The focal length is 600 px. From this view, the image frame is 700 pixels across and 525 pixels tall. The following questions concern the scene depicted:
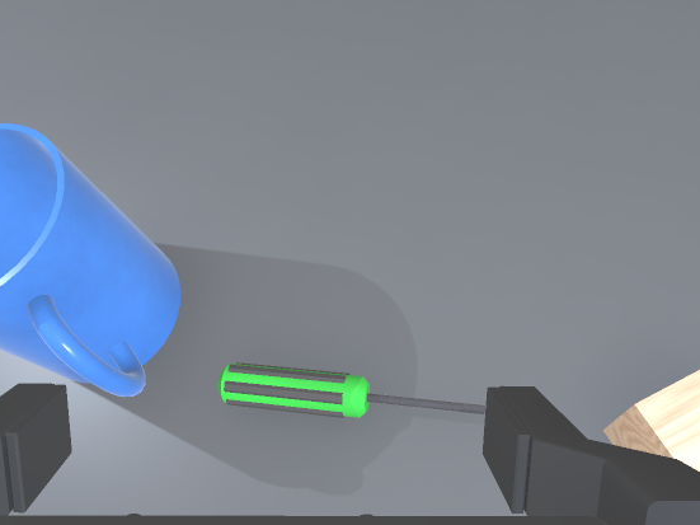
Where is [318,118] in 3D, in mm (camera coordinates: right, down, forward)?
(-20, -88, 369)

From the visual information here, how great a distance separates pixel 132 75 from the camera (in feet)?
1.35

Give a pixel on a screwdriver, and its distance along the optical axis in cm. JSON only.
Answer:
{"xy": [313, 392], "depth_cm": 27.6}

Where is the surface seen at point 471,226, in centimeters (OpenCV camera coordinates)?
(6.5, -1.9, 32.0)

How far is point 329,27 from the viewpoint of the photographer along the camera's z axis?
400 millimetres

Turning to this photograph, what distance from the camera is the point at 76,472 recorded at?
29.9cm

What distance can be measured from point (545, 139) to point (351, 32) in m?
0.15

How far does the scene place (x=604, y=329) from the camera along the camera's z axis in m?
0.29

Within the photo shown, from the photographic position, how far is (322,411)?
27.8cm

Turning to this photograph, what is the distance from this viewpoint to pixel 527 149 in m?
0.34

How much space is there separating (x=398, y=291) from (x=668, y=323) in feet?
0.42

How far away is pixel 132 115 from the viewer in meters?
0.40

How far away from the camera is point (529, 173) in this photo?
328 mm
